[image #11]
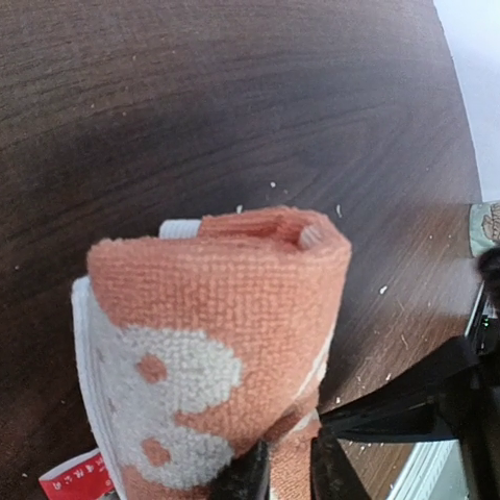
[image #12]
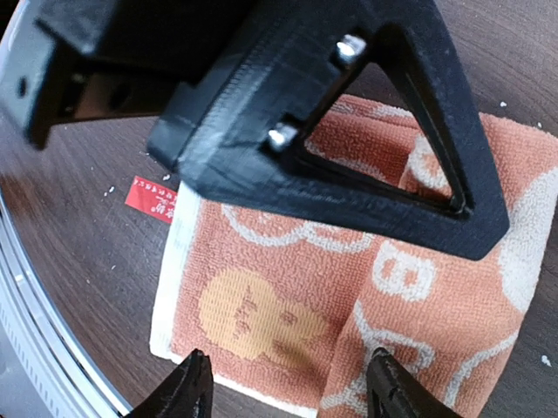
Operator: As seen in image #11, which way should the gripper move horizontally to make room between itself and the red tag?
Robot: right
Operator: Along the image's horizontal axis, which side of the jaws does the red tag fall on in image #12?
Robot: left
